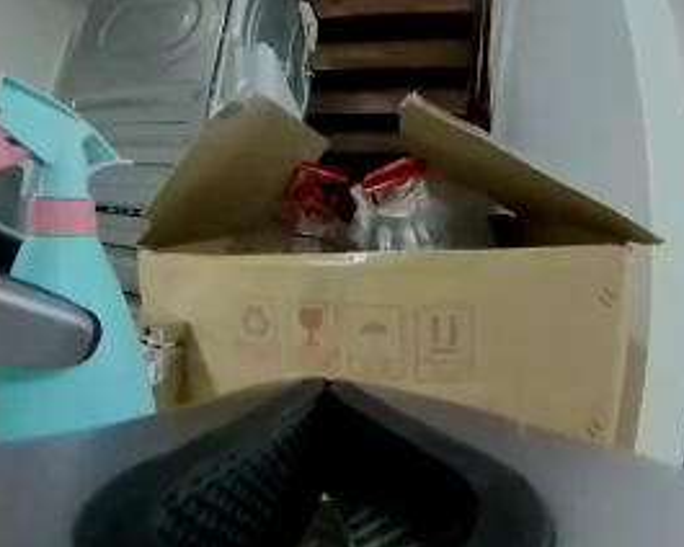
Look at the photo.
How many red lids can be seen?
There are two red lids.
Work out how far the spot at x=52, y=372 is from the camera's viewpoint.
131mm
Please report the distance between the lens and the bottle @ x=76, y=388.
136mm
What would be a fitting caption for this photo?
An open cardboard box of red-topped containers beside a turquoise spray bottle.
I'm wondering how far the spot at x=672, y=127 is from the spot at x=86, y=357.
749mm
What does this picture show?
A gripper faces an open cardboard box holding clear containers with red tops, with a turquoise and pink spray bottle on the left and wooden slats behind.
